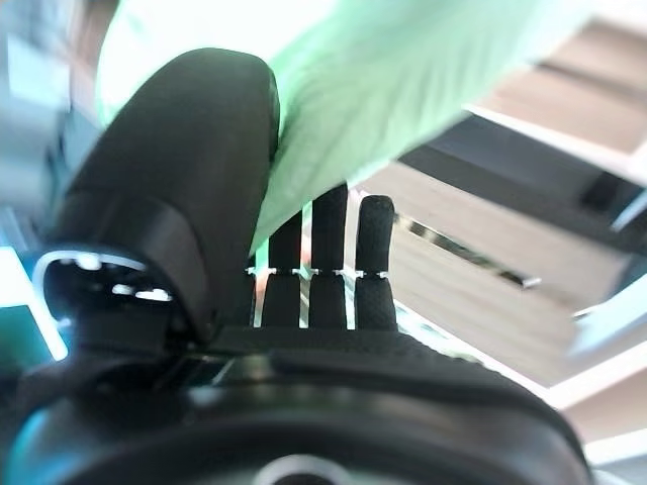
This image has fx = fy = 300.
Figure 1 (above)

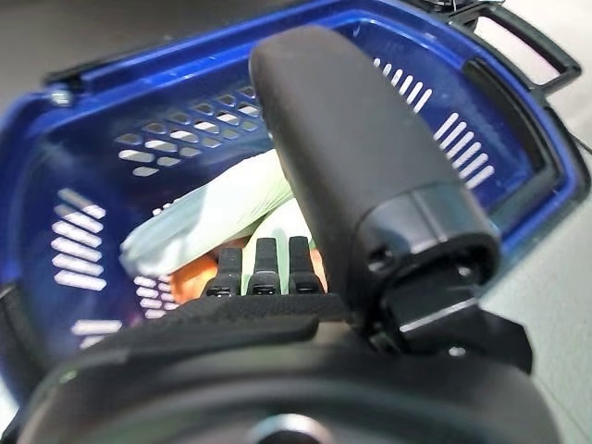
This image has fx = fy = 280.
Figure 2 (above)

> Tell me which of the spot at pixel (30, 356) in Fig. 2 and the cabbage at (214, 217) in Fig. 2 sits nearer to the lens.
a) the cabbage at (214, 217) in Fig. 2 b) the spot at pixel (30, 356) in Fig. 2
b)
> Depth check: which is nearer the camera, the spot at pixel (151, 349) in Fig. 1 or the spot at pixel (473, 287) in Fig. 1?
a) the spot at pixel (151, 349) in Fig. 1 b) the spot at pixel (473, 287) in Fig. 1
a)
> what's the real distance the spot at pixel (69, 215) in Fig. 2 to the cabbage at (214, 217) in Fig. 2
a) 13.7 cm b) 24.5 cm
a)
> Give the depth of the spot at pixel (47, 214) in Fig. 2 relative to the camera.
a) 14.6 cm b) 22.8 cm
b)
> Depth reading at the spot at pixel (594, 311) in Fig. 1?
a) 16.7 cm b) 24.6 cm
b)
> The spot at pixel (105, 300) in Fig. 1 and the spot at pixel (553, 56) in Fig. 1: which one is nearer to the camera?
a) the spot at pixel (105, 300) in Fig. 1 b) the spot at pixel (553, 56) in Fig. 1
a)
